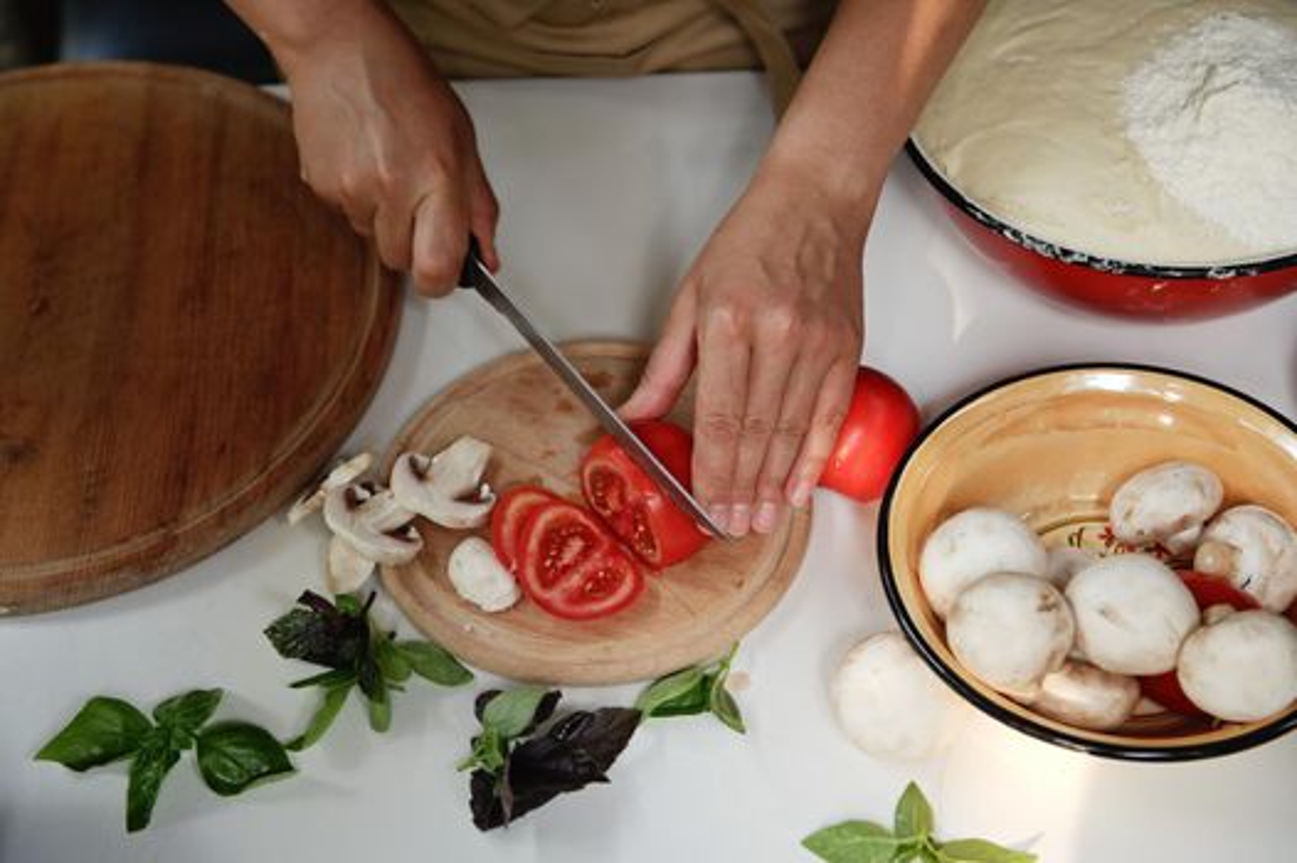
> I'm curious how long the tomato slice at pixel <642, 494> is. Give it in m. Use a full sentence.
Measured along its longest side, the tomato slice at pixel <642, 494> is about 0.071 m.
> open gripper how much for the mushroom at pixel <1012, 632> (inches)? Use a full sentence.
The real width of the mushroom at pixel <1012, 632> is roughly 2.2 in.
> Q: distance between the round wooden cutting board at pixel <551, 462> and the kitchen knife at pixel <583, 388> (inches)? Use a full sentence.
The real-world distance between the round wooden cutting board at pixel <551, 462> and the kitchen knife at pixel <583, 388> is approximately 2.5 in.
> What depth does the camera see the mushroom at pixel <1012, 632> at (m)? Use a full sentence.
From the viewpoint of this photo, the mushroom at pixel <1012, 632> is 0.980 m away.
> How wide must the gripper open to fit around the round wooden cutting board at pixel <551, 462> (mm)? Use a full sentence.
The round wooden cutting board at pixel <551, 462> measures 187 mm across.
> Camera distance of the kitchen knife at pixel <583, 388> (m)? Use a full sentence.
Seen from the camera, the kitchen knife at pixel <583, 388> lies at a depth of 1.088 m.
